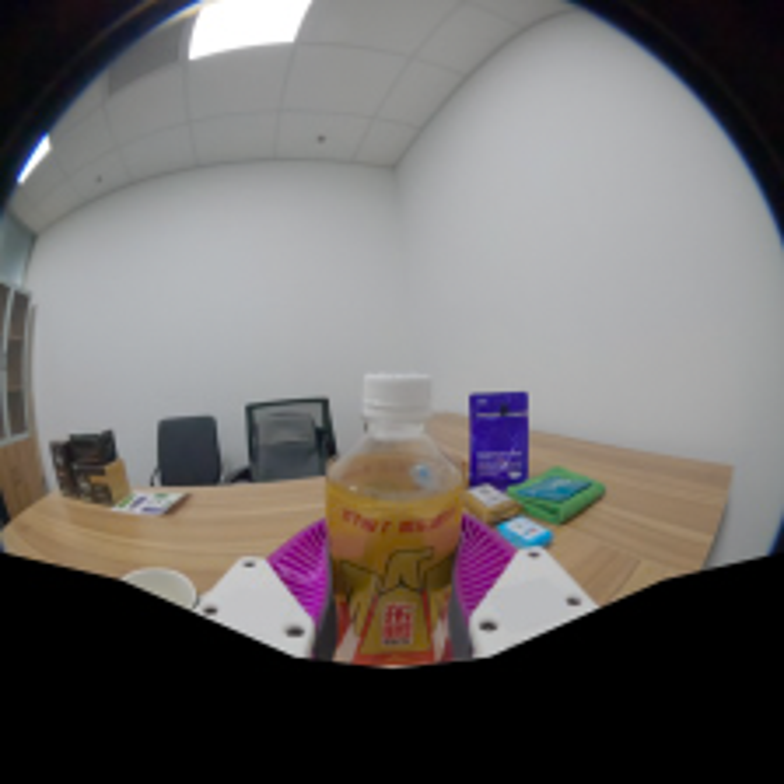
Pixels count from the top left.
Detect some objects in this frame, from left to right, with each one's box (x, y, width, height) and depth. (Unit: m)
black office chair: [150, 416, 74, 70]; 1.318 m
black office chair: [245, 399, 91, 84]; 1.319 m
purple plastic basket: [270, 522, 62, 104]; 0.095 m
purple plastic basket: [452, 514, 66, 109]; 0.095 m
brown small box: [466, 483, 56, 42]; 0.429 m
purple pouch bag: [469, 392, 59, 98]; 0.569 m
blue small box: [497, 514, 56, 36]; 0.344 m
green packet: [508, 466, 98, 59]; 0.424 m

